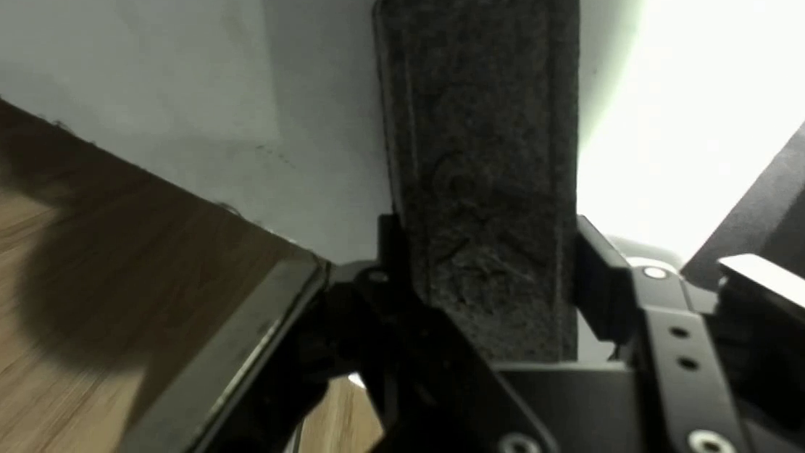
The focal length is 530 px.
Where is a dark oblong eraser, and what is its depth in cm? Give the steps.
Pixel: (476, 37)
Endpoints: (389, 165), (575, 165)
Size in the image = 575 - 389 = 186 px
Real size: about 5.2 cm
Depth = focal length * real size / size in the image = 530 * 5.2 / 186 = 14.8 cm
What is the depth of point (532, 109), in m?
0.143
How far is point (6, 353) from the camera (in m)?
0.424
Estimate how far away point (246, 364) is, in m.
0.092
